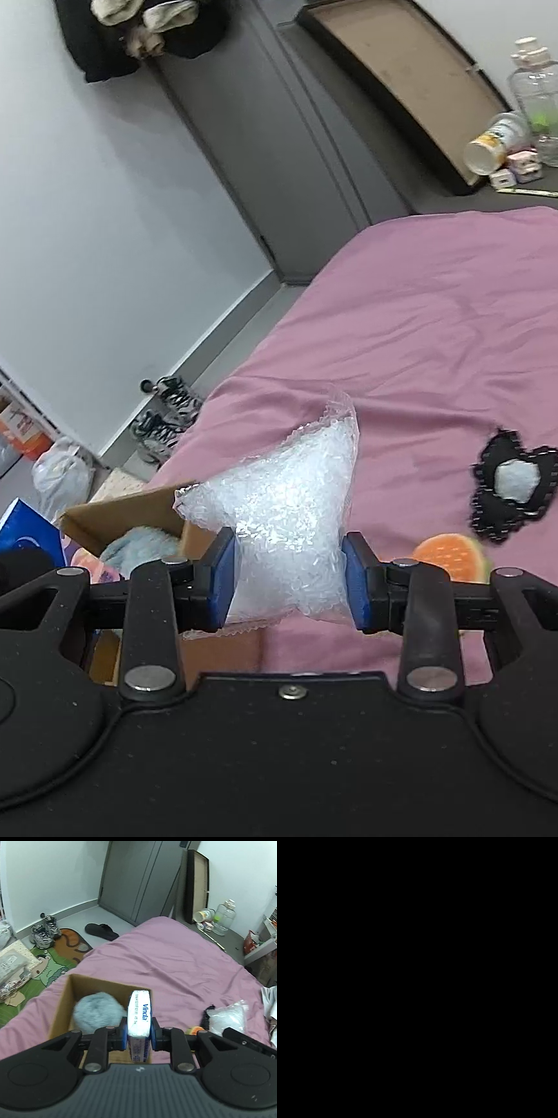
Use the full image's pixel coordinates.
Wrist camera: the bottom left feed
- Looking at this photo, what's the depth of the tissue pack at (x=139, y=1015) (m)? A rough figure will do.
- 0.13 metres
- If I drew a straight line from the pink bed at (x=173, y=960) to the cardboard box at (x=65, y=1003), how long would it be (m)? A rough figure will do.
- 0.35 metres
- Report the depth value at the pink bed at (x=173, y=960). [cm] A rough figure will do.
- 49 centimetres
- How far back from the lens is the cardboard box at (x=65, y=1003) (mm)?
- 253 millimetres
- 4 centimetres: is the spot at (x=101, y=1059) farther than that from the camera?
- yep
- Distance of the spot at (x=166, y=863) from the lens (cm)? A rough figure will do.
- 93 centimetres
